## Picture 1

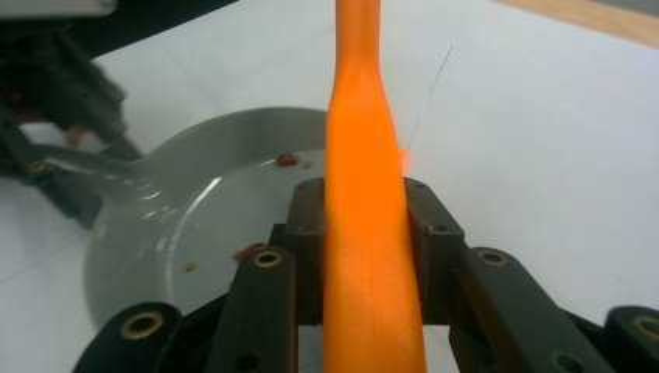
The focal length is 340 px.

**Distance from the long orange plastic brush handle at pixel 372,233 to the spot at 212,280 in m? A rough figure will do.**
About 0.14 m apart.

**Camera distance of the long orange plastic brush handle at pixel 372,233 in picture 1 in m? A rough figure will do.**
Around 0.08 m.

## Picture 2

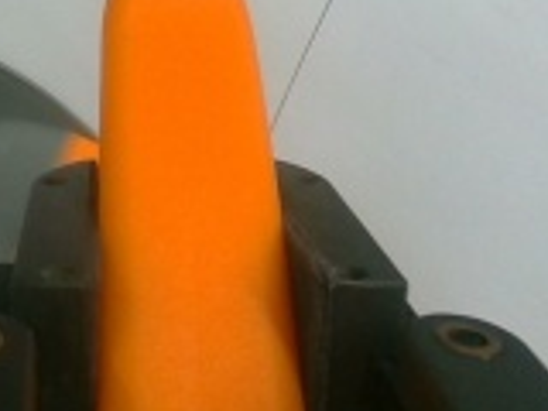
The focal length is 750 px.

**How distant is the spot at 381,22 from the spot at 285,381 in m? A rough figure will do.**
Around 0.21 m.

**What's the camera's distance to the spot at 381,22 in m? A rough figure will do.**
0.27 m.

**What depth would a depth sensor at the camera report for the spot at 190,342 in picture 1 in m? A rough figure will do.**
The depth is 0.06 m.

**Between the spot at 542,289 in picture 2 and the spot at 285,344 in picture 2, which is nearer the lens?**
It looks like the spot at 285,344 in picture 2 is nearer.

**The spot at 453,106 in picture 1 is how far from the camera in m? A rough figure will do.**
The spot at 453,106 in picture 1 sits about 0.26 m away.

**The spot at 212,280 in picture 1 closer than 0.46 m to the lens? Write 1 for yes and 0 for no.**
1

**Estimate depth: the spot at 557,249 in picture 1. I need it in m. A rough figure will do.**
Somewhere near 0.18 m.

